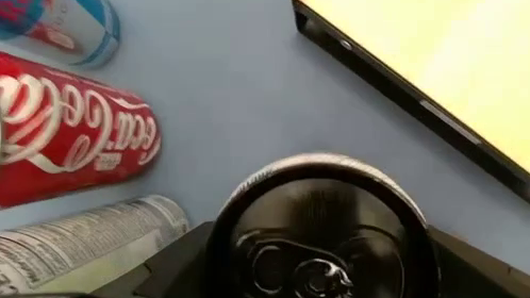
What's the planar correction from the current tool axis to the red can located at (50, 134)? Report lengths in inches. left: 4.2 in and up: 1.0 in
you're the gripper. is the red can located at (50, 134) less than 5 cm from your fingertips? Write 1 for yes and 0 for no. 0
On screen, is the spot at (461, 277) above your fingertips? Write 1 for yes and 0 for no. 0
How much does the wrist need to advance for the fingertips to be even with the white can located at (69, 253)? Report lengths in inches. about 0.8 in
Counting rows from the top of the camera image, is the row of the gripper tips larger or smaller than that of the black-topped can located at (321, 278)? smaller
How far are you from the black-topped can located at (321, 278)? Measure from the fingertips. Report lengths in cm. about 3.0 cm
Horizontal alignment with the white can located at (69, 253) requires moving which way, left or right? left
